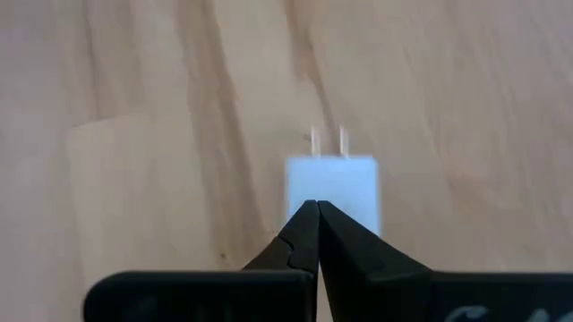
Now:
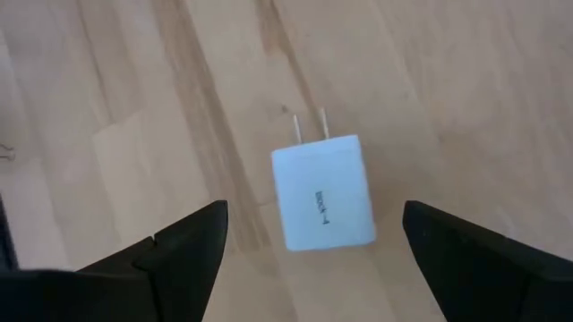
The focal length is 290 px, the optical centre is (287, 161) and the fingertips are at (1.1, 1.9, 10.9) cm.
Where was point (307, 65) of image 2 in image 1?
[334, 94]
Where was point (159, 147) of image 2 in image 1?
[157, 153]
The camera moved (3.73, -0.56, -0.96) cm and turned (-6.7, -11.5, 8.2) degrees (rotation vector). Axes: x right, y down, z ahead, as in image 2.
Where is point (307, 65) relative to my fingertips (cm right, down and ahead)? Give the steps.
Same point in image 1: (334, 94)
Lens distortion: small
Without the rotation = (334, 94) rotated by (6.7, 11.5, -8.2) degrees = (386, 41)
Shift in x = 386 - 307 = 79 px
Pixels from centre = 386 - 287 = 99 px
Depth = (focal length * move right - pixels from centre * move ahead) / shift = (290 * 3.73 - 99 * (-0.96)) / 79 = (1081.7 - (-95.04)) / 79 = 1176.74 / 79 = 14.9 cm
Right of the camera = (x - centre x) * depth / focal length = (307 - 287) * 14.9 / 290 = 1.0 cm
Down from the camera = (y - centre y) * depth / focal length = (65 - 161) * 14.9 / 290 = -4.9 cm
From the fingertips = (right, down, depth) - fingertips = (1.0, -4.9, 14.9) - (1.1, 1.9, 10.9) = (-0.1, -6.8, 4.0) cm
Between the fingers? no
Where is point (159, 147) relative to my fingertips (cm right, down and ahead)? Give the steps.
Same point in image 1: (157, 153)
Lens distortion: small
Without the rotation = (157, 153) rotated by (6.7, 11.5, -8.2) degrees = (219, 134)
Shift in x = 219 - 159 = 60 px
Pixels from centre = 219 - 287 = -68 px
Depth = (focal length * move right - pixels from centre * move ahead) / shift = (290 * 3.73 - (-68) * (-0.96)) / 60 = (1081.7 - 65.28) / 60 = 1016.42 / 60 = 16.9 cm
Right of the camera = (x - centre x) * depth / focal length = (159 - 287) * 16.9 / 290 = -7.5 cm
Down from the camera = (y - centre y) * depth / focal length = (147 - 161) * 16.9 / 290 = -0.8 cm
From the fingertips = (right, down, depth) - fingertips = (-7.5, -0.8, 16.9) - (1.1, 1.9, 10.9) = (-8.6, -2.7, 6.0) cm
Between the fingers? no
